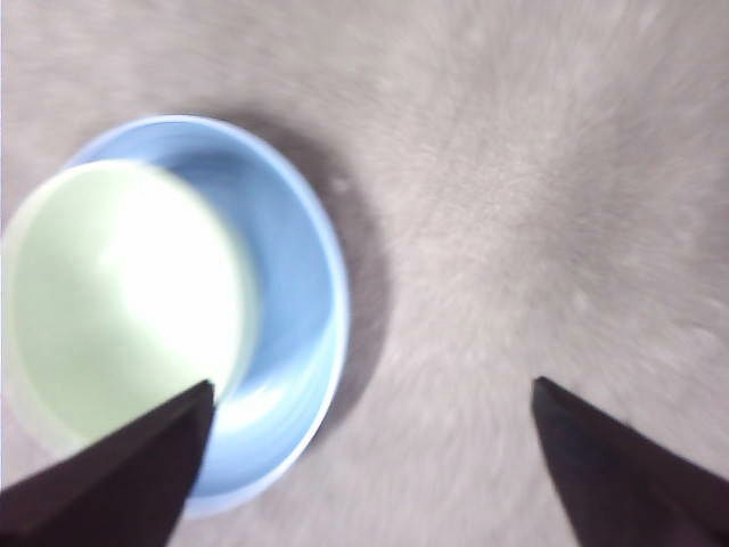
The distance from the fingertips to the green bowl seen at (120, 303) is 210 millimetres.
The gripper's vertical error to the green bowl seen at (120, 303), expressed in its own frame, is 46 millimetres down.
